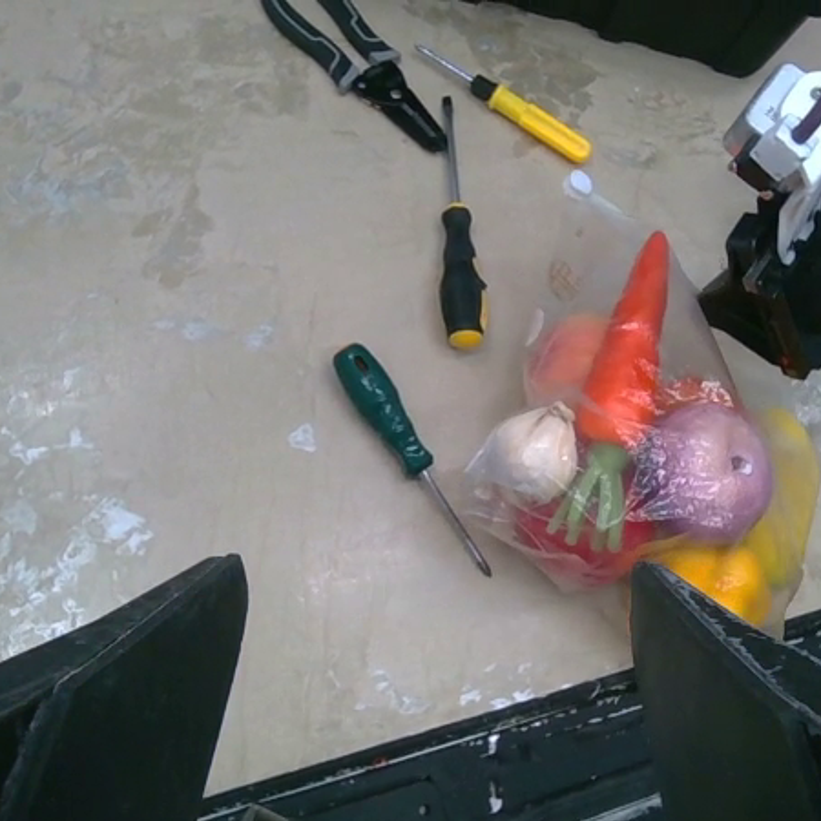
lens-to-green screwdriver at pixel [360, 373] distance ... 46.3 centimetres
the green screwdriver at pixel [360, 373] L/R of the gripper ... left
